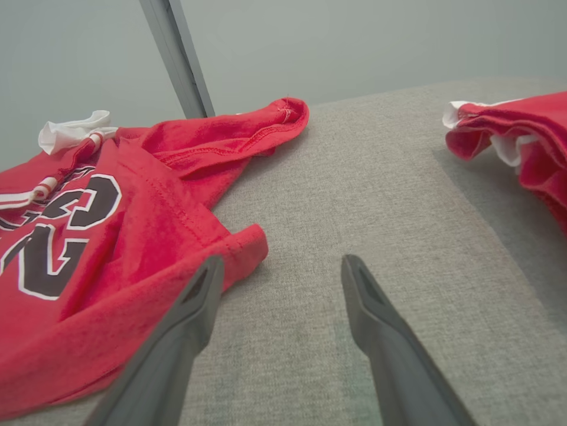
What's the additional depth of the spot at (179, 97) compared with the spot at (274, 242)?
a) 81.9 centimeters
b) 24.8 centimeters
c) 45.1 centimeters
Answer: c
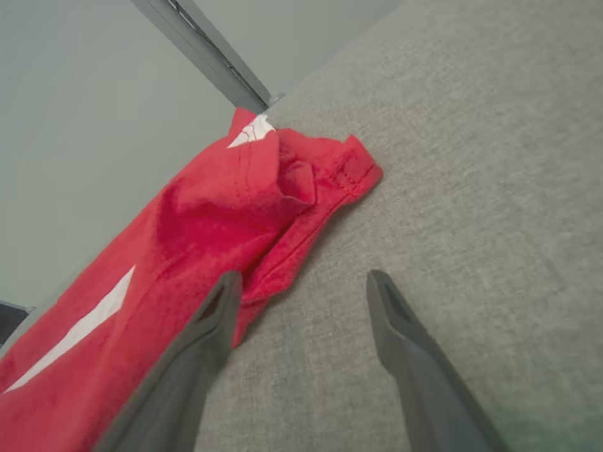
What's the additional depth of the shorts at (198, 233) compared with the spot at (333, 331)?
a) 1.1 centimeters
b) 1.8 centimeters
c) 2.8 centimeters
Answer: c
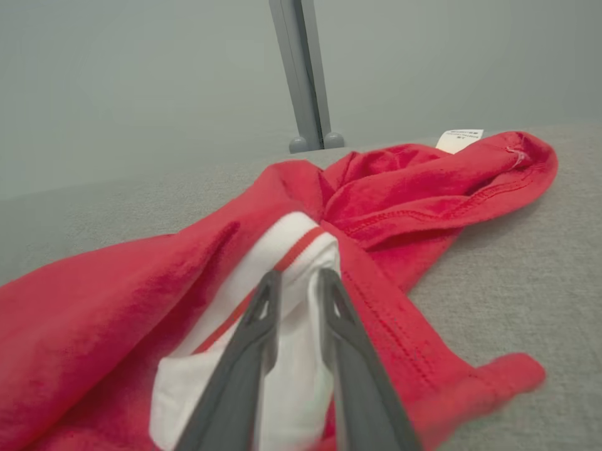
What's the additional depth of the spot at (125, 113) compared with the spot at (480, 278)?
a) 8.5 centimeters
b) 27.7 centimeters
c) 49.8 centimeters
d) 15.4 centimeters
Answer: c
